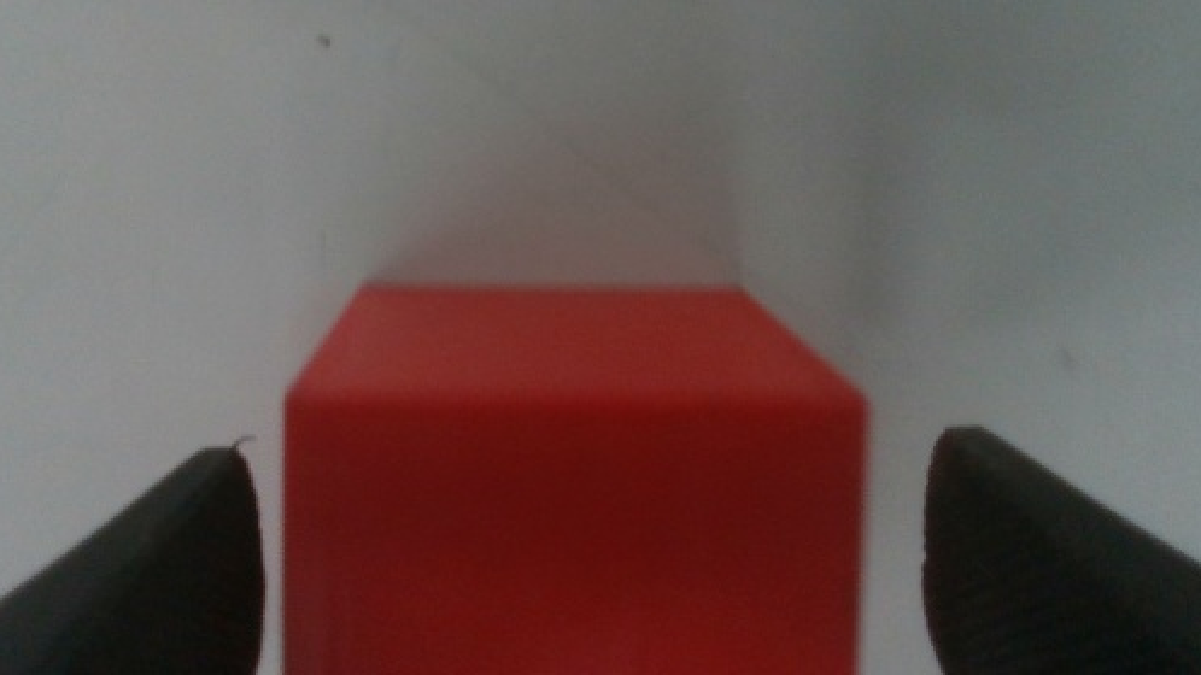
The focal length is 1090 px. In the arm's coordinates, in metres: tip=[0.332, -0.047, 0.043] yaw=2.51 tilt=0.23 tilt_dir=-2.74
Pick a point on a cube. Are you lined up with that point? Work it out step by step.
Cube: pixel (575, 483)
Where the gripper would land: (590, 526)
Gap right in the picture ≈ -0.003 m
Gap up in the picture ≈ 0.010 m
Picture right, in the arm's axes = (cos(yaw), sin(yaw)) = (cos(2.51), sin(2.51)) = (-0.807, 0.590)
Picture up, in the arm's axes = (-sin(yaw), cos(yaw)) = (-0.590, -0.807)
Move = gap right * picture right + gap up * picture up = -0.003 * (-0.807, 0.590) + 0.010 * (-0.590, -0.807) = (-0.003, -0.010) m
New position = tip + move = (0.332, -0.047) + (-0.003, -0.010) = (0.329, -0.057) m
Distance to move = sqrt((-0.003)^2 + (-0.010)^2) = 0.010 m
Lined up (within 0.02 m)? 0.010 < 0.02, so yes
